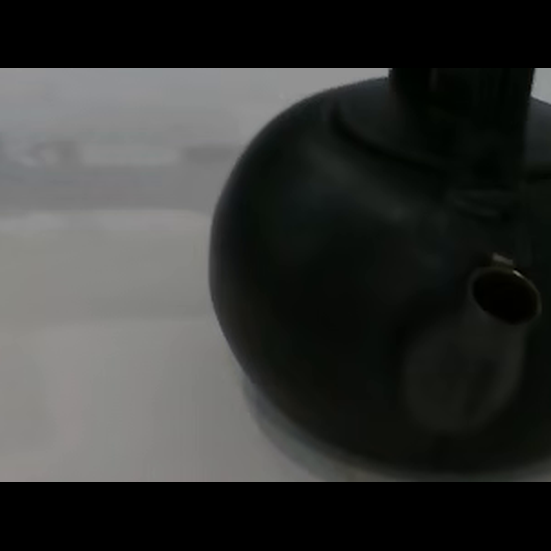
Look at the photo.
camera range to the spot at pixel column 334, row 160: 28.2 cm
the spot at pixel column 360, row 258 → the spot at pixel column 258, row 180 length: 4.4 cm
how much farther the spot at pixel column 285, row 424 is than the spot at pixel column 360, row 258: 5.8 cm
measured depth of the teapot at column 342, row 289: 27.1 cm
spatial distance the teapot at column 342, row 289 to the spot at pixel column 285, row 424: 7.0 cm
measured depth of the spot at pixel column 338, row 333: 27.3 cm
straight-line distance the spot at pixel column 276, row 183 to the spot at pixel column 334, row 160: 1.8 cm
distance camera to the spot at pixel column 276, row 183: 29.0 cm
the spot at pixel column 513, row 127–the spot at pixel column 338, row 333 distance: 6.6 cm
